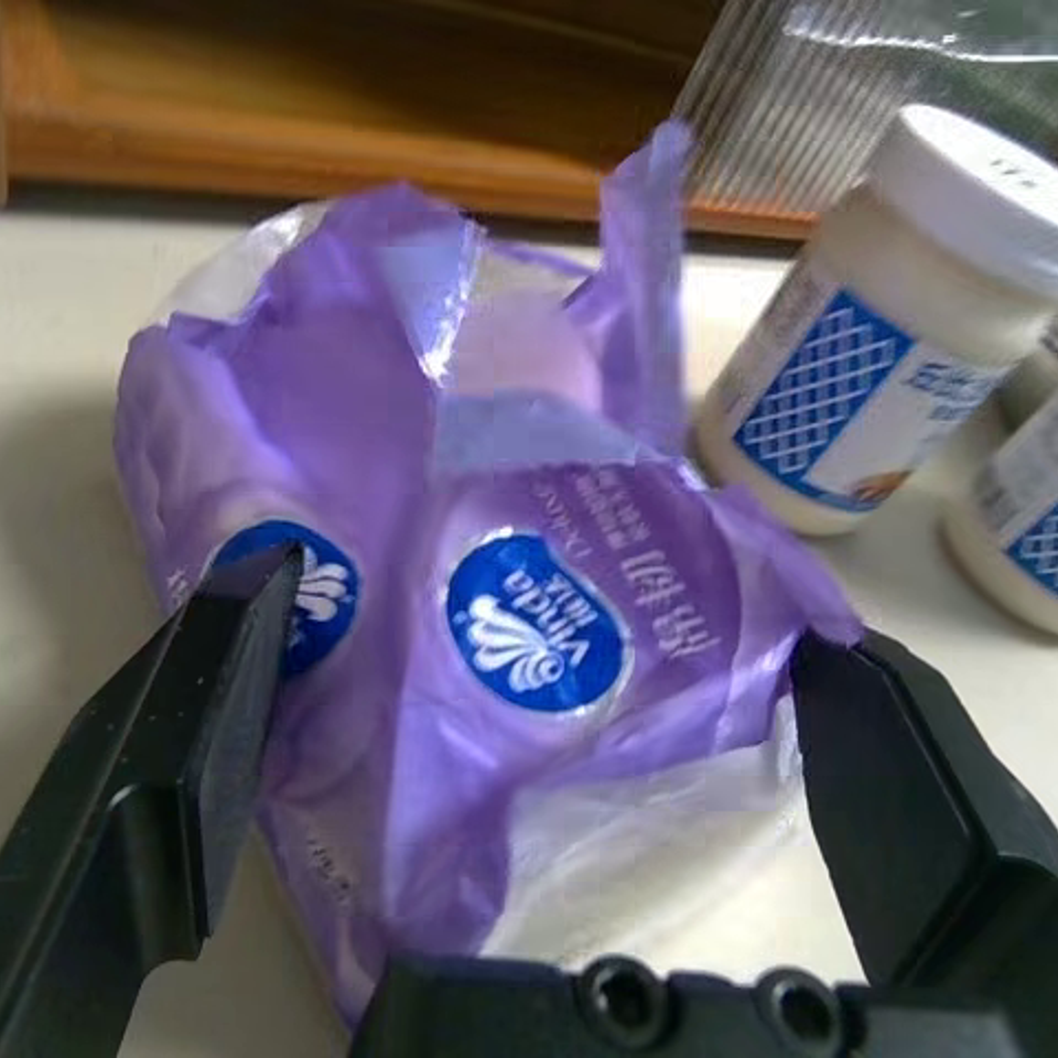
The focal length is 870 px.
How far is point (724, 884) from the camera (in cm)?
14.2
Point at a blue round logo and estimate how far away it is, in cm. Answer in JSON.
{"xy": [534, 633], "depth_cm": 10.4}
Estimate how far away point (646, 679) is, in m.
0.10
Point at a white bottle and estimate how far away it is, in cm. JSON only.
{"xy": [937, 274], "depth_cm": 18.2}
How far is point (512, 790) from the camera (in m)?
0.09
